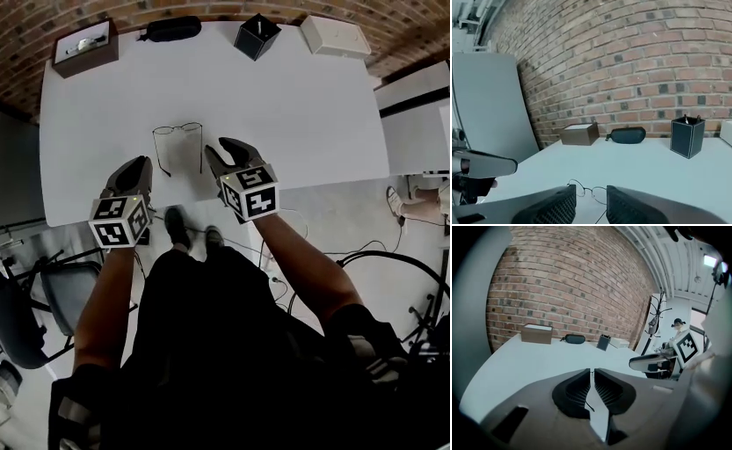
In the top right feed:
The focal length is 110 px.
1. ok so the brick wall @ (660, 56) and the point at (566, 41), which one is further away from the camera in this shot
I'd go with the point at (566, 41).
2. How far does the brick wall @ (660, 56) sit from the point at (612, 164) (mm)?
Around 503 mm.
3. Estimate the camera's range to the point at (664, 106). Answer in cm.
That's 46 cm.
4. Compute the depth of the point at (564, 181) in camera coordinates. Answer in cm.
I'd say 30 cm.
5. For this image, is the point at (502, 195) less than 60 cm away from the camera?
Yes.
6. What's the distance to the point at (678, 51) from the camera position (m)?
Around 0.39 m.
